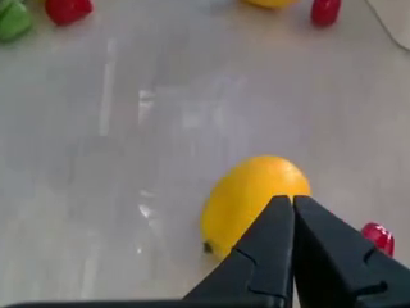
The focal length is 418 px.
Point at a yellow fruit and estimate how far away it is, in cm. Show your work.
Pixel: (251, 204)
Opposite edges: (201, 233), (293, 164)
Size in the image = sqrt((293 - 201)^2 + (233 - 164)^2) = 115 px
Real size: about 6.3 cm
Depth = focal length * real size / size in the image = 418 * 6.3 / 115 = 22.9 cm
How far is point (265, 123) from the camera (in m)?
0.31
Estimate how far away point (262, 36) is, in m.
0.38
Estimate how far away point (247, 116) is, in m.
0.31
